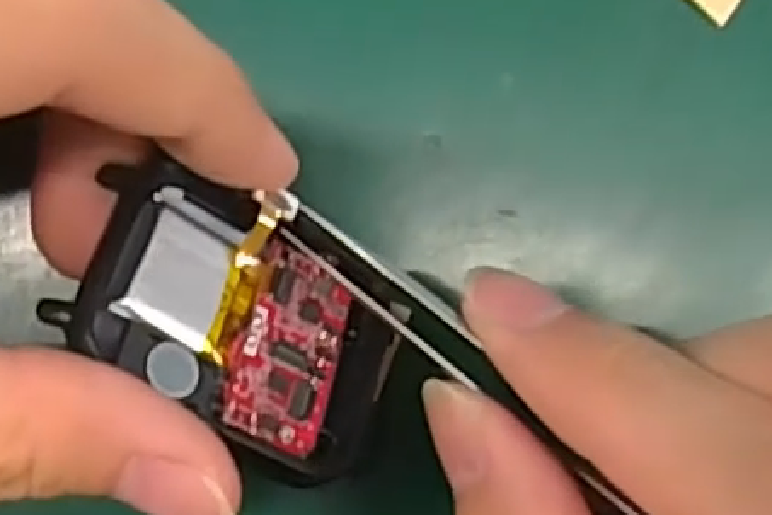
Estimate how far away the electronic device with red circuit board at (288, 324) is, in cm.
13.8
